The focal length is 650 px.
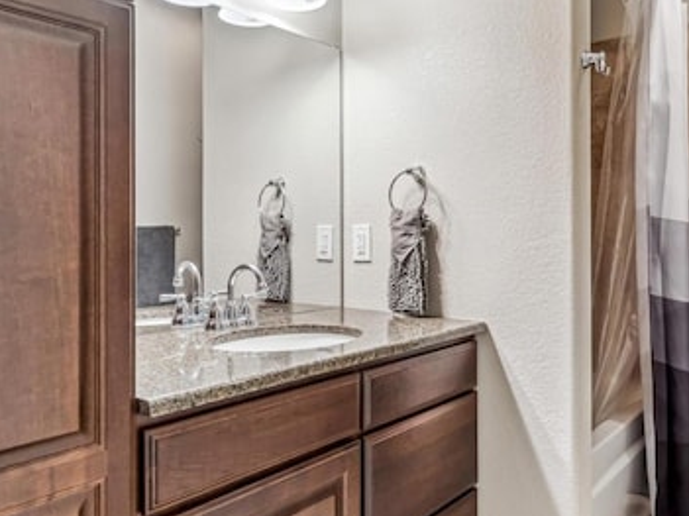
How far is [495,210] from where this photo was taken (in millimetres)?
1824

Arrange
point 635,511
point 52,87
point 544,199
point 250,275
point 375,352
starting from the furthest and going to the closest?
point 635,511
point 250,275
point 544,199
point 375,352
point 52,87

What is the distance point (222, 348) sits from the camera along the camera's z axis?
168cm

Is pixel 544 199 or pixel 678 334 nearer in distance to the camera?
pixel 544 199

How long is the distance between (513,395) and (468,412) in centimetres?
14

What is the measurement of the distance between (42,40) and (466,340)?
4.27 feet

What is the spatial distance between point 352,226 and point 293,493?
1.03 meters

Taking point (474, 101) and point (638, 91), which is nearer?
point (474, 101)

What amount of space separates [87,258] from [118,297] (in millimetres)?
80

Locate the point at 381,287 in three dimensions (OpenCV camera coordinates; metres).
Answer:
(0.12, 0.09, 2.08)

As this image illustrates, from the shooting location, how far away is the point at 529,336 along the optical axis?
1780mm

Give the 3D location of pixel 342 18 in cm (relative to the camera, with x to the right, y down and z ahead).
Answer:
(0, -82, 217)

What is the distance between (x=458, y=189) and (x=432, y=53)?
426 millimetres

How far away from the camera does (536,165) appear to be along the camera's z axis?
174 cm

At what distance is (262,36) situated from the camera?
6.55 feet

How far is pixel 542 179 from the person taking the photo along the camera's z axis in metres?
1.73

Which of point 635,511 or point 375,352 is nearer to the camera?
point 375,352

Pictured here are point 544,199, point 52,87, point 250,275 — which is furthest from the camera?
point 250,275

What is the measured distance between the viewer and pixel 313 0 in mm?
1997

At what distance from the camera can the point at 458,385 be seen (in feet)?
5.86

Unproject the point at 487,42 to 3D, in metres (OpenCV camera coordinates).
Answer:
(0.41, -0.62, 1.81)

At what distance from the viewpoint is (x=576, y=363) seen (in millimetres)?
1719

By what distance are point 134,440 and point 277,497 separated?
0.35 meters
